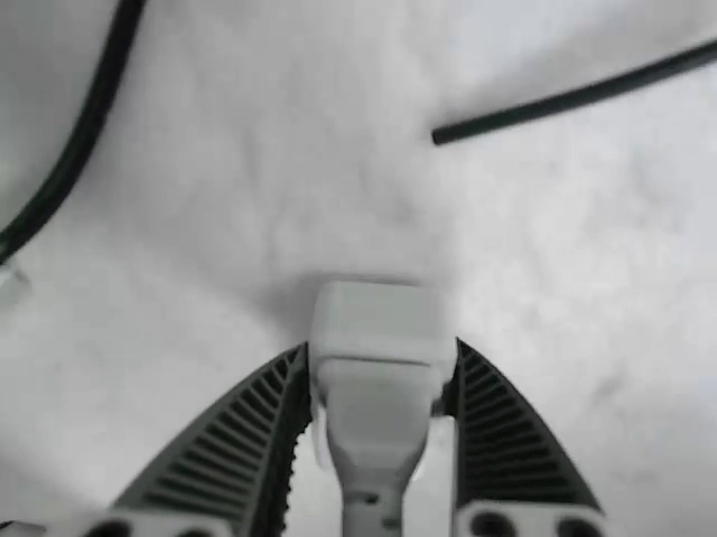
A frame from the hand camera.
### Please tell me the depth of the surface at (287, 140) as seen from the camera. Report lengths in inches. Number only.
4.4

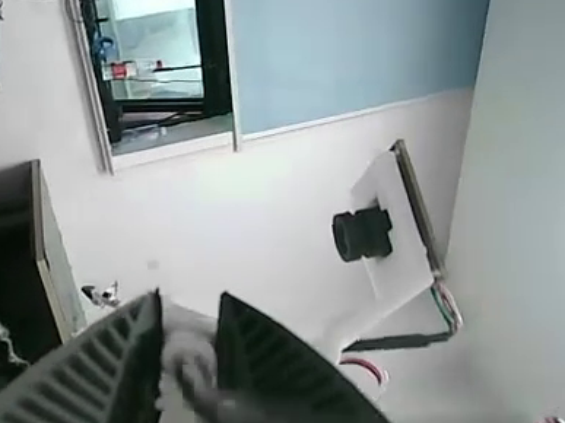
### Please tell me the depth of the surface at (209, 18) as seen from the camera. Report lengths in inches. Number only.
67.3

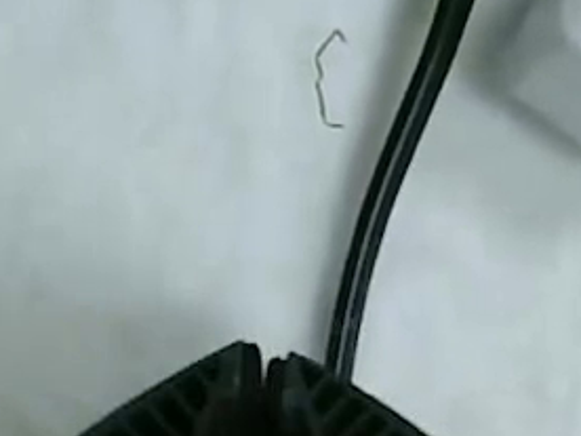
### Please tell me the depth of the small bent metal staple seen at (318, 81) as seen from the camera. Report lengths in inches. Number only.
5.4

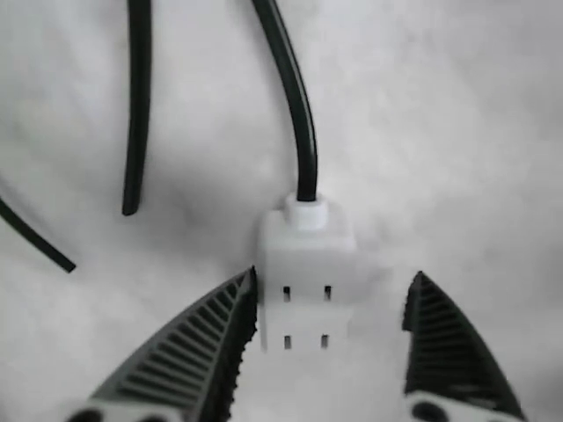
### Please tell me the depth of the outlet block seen at (307, 281) as seen from the camera. Report lengths in inches. Number only.
4.6

